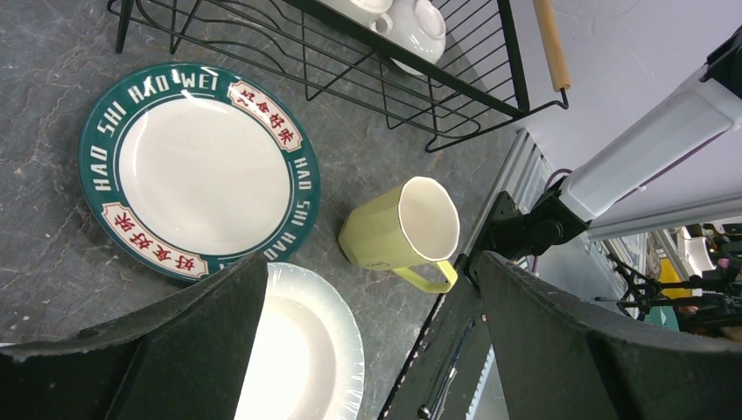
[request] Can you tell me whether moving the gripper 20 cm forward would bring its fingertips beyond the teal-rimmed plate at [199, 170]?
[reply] yes
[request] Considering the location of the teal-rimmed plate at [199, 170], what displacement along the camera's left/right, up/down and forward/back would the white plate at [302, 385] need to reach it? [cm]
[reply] left: 9.0 cm, up: 19.4 cm, back: 0.6 cm
